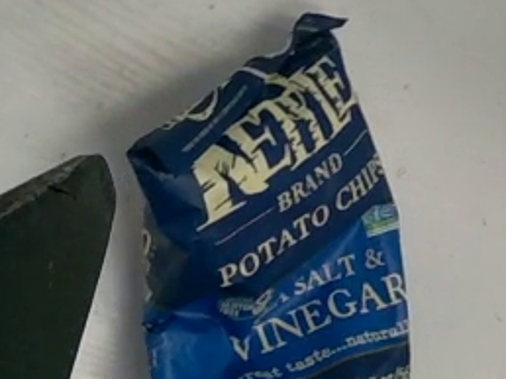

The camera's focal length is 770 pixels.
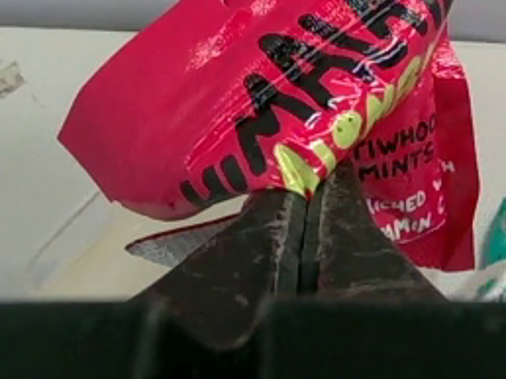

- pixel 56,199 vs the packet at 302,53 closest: The packet at 302,53
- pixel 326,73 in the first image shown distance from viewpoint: 34.7cm
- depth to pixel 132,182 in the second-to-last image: 34.5cm
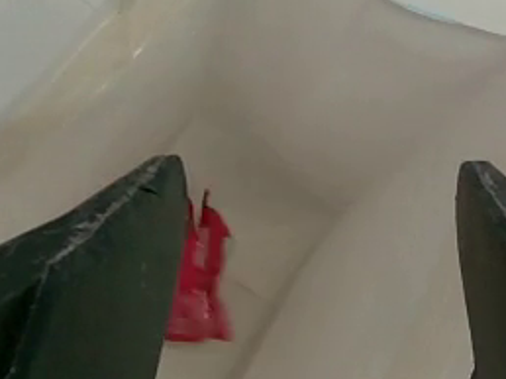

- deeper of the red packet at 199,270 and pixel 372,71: The red packet at 199,270
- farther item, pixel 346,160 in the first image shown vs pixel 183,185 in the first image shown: Pixel 346,160 in the first image shown
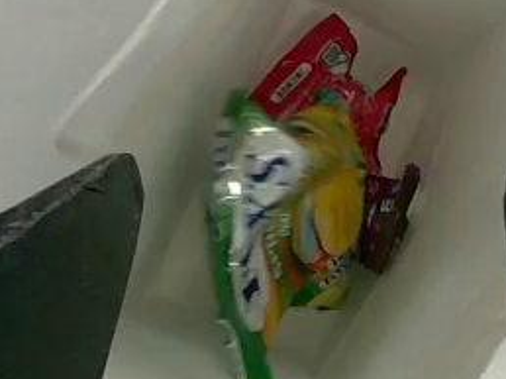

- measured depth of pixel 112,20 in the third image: 23.6cm
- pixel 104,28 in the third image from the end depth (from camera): 65.5cm
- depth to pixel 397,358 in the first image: 35.6cm
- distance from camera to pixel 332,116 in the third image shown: 32.1cm
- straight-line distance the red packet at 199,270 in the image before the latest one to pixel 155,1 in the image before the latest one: 21.4cm
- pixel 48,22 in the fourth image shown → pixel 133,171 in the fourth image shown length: 37.8cm
